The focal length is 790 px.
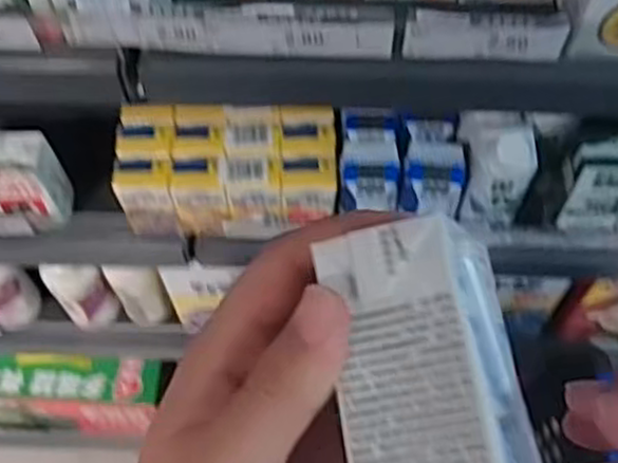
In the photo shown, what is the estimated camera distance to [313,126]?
2.345 ft

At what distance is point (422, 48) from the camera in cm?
50.1

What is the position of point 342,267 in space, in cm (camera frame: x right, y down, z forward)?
(1.0, 1.1, 23.1)

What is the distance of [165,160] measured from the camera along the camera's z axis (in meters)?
0.697

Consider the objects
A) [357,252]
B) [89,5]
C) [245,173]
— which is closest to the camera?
[357,252]

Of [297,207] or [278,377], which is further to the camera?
[297,207]

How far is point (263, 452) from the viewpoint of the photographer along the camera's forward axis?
214 millimetres

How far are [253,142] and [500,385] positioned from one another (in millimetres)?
501

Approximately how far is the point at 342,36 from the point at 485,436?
33.8cm

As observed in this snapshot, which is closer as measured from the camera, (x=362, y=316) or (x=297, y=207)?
(x=362, y=316)

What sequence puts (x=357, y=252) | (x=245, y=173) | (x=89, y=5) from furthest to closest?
(x=245, y=173) → (x=89, y=5) → (x=357, y=252)

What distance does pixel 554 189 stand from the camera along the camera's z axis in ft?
2.422

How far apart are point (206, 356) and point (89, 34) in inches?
12.61

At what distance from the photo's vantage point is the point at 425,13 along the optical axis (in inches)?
18.87

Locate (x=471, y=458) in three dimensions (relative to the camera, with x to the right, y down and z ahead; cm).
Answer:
(4.2, 5.9, 20.8)

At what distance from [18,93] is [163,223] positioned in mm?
180

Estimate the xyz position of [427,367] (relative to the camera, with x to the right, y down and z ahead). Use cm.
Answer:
(3.2, 3.7, 21.8)

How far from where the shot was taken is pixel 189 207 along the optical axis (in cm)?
71.2

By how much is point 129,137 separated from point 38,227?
13.1 cm

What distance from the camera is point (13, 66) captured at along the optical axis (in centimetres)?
71.2

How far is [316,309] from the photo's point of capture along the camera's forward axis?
22.1 centimetres

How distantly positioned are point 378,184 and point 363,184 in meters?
0.013

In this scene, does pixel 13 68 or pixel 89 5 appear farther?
pixel 13 68
